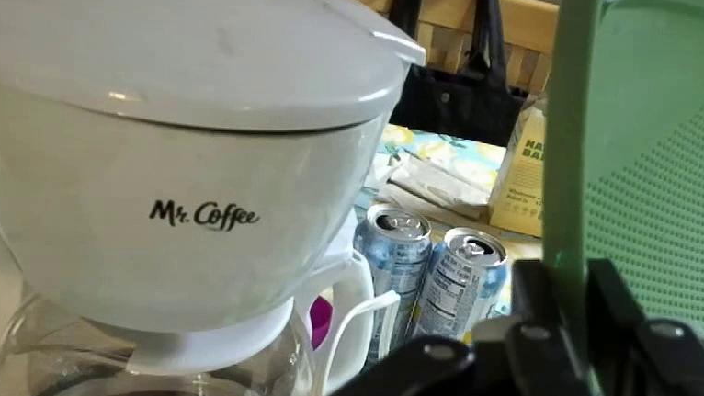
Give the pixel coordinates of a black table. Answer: No black table in view
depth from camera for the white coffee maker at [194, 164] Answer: 20.2 centimeters
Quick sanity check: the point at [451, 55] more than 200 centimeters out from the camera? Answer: No
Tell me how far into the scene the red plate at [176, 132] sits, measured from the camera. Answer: Red plate not visible
